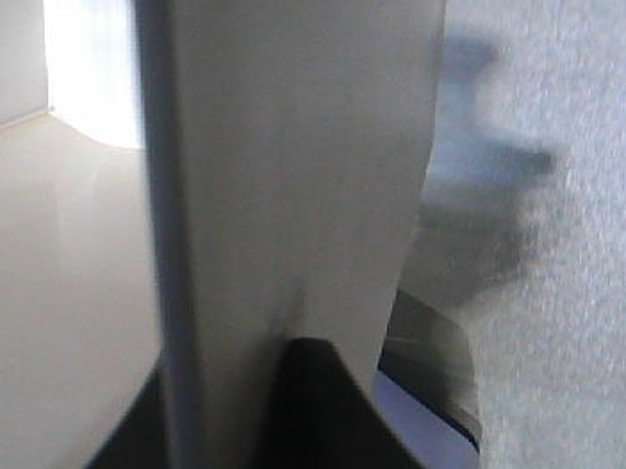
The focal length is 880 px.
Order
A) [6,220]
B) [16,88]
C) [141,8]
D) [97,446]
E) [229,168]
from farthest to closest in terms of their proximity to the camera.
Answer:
1. [16,88]
2. [6,220]
3. [97,446]
4. [229,168]
5. [141,8]

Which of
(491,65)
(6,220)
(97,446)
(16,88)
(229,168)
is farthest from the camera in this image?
(491,65)

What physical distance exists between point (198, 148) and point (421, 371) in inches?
28.79

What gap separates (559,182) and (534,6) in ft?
0.48

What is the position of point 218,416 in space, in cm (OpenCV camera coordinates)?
(-1.0, 2.0, 9.7)

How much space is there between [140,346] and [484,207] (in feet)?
1.52

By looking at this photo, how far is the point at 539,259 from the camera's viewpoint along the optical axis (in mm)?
774

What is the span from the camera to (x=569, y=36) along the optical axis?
73.8cm

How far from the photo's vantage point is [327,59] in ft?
0.51

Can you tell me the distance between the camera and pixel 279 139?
124 mm

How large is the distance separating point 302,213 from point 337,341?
0.148 feet

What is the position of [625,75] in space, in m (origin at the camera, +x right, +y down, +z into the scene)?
(0.250, -0.129, 0.734)

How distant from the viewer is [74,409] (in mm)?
311

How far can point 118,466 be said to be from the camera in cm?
8.5

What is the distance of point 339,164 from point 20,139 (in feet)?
1.37

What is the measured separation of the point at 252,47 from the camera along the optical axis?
10.8 cm

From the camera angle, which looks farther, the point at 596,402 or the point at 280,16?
the point at 596,402

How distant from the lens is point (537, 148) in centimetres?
75.7

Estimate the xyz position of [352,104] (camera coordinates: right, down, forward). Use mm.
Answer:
(8, -28, 188)

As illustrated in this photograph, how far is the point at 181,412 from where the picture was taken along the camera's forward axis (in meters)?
0.09

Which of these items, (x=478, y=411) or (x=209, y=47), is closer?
(x=209, y=47)

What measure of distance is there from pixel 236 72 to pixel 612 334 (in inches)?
28.67
